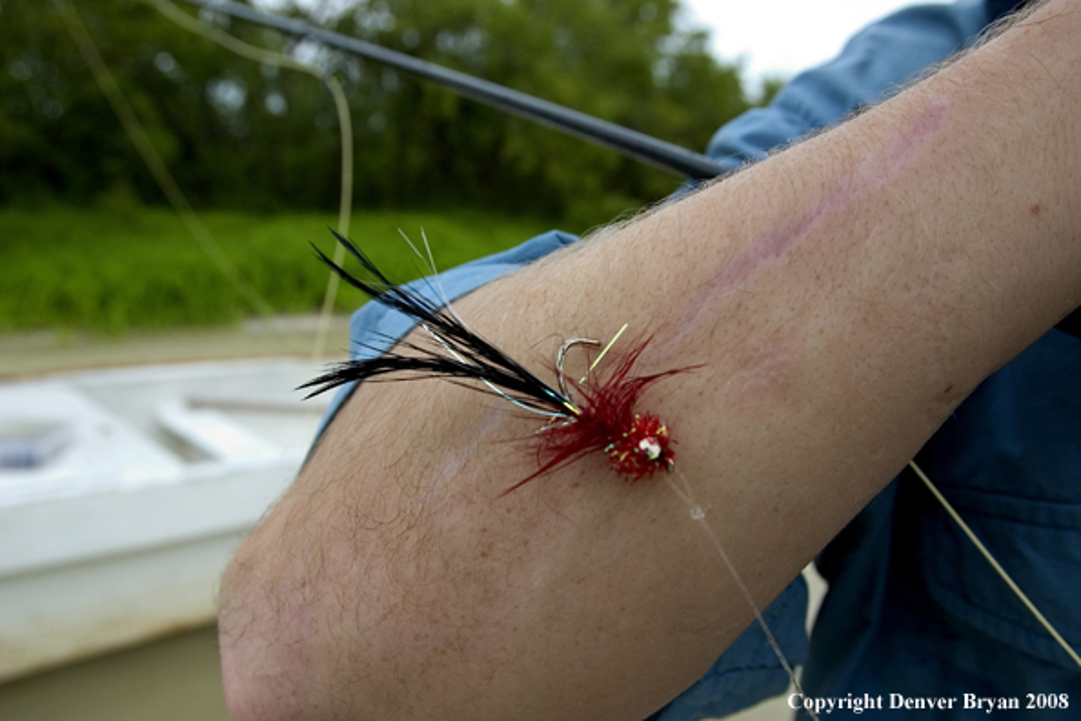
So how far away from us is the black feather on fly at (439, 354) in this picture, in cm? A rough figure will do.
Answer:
About 25 cm.
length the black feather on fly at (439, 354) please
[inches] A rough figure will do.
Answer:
About 3 in.
